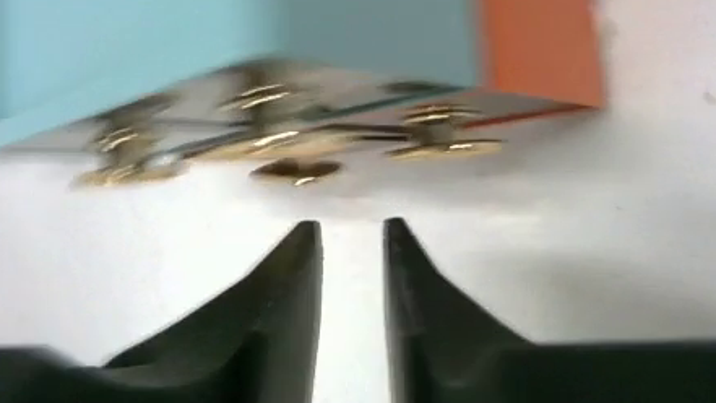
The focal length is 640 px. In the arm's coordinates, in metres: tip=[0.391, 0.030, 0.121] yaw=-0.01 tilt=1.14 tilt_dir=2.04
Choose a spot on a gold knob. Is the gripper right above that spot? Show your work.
Gold knob: pixel (431, 135)
Spot straight below the gripper: (570, 216)
Offset right in the image ≈ -0.019 m
Offset up in the image ≈ 0.026 m
Image right, in the arm's axes = (cos(yaw), sin(yaw)) = (cos(-0.01), sin(-0.01)) = (1.000, -0.010)
Image up, in the arm's axes = (-sin(yaw), cos(yaw)) = (0.010, 1.000)
Move = offset right * image right + offset up * image up = -0.019 * (1.000, -0.010) + 0.026 * (0.010, 1.000) = (-0.019, 0.026) m
New position = tip + move = (0.391, 0.030) + (-0.019, 0.026) = (0.372, 0.056) m
Length of the move = sqrt((-0.019)^2 + 0.026^2) = 0.032 m
Lined up (within 0.02 m)? 0.032 >= 0.02, so no
